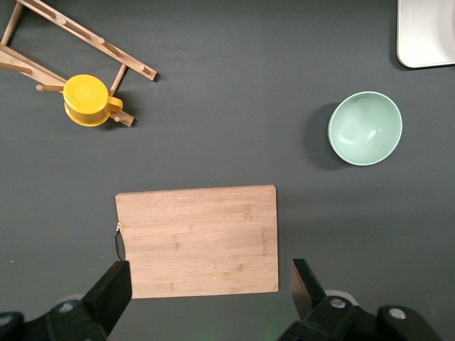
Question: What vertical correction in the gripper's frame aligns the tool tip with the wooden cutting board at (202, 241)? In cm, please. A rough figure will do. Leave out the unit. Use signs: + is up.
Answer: -12

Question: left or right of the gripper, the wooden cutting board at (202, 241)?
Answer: left

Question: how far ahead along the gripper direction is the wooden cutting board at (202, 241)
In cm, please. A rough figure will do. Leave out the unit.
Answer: 41

